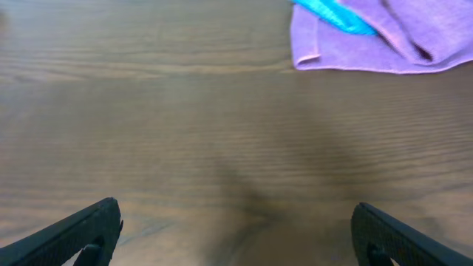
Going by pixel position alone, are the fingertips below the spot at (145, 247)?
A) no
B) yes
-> A) no
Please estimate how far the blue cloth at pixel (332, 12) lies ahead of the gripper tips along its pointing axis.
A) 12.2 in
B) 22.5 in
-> A) 12.2 in
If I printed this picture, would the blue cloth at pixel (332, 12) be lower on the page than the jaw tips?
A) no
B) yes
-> A) no
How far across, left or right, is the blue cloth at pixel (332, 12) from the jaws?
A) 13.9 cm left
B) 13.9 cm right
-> B) 13.9 cm right
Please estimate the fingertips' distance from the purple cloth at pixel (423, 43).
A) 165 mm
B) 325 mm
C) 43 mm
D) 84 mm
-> B) 325 mm
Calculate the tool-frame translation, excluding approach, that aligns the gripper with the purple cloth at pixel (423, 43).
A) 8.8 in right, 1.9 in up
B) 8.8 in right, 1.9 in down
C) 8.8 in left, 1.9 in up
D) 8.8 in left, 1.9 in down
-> A) 8.8 in right, 1.9 in up
